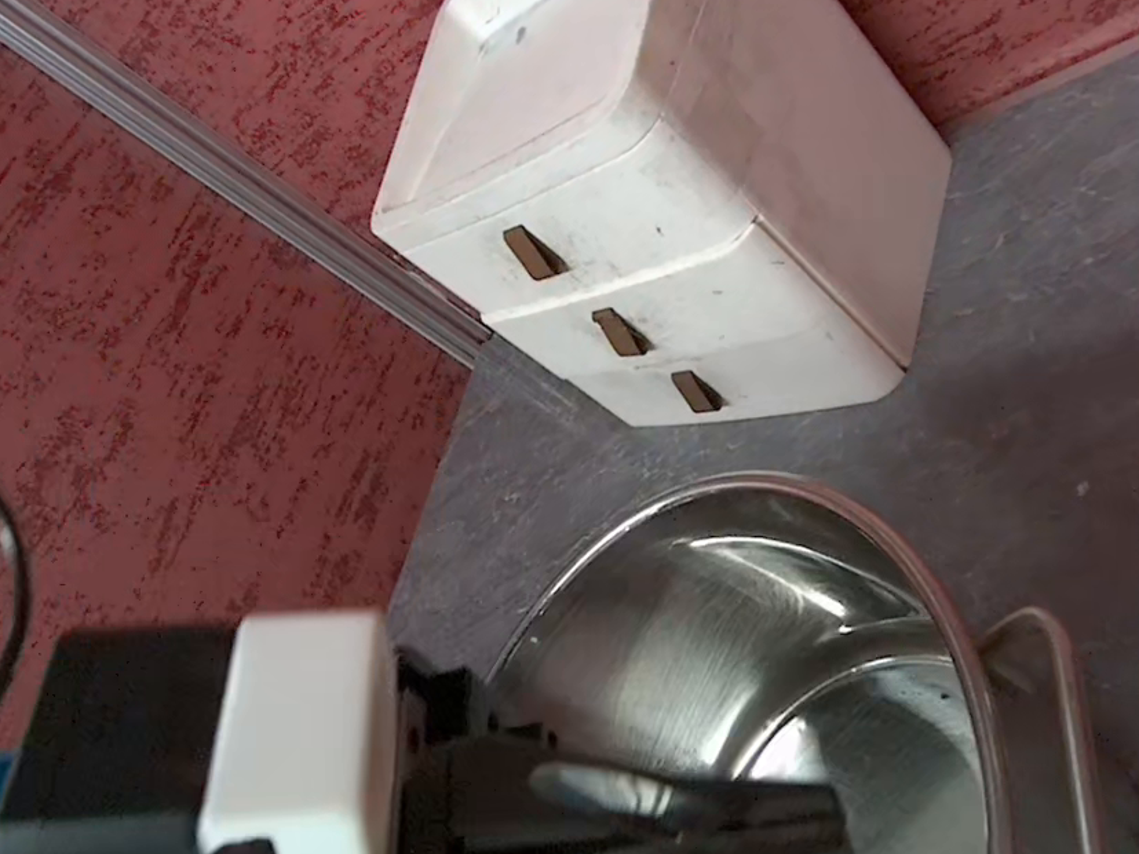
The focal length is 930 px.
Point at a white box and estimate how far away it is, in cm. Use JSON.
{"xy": [664, 112], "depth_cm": 45.0}
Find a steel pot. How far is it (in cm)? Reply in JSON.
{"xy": [747, 639], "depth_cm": 46.5}
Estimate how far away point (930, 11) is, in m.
0.628
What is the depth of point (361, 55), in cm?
76.3
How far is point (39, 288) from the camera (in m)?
0.774
